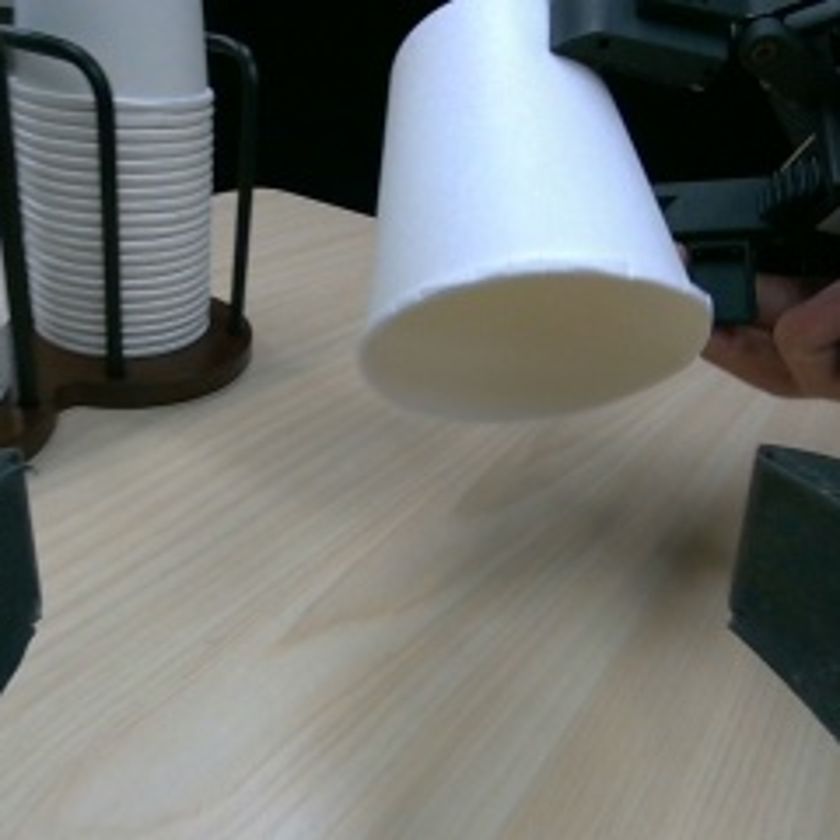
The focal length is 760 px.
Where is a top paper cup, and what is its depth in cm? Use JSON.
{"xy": [540, 313], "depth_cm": 15.7}
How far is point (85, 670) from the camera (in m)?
0.189
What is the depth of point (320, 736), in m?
0.179
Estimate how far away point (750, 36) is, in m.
0.170
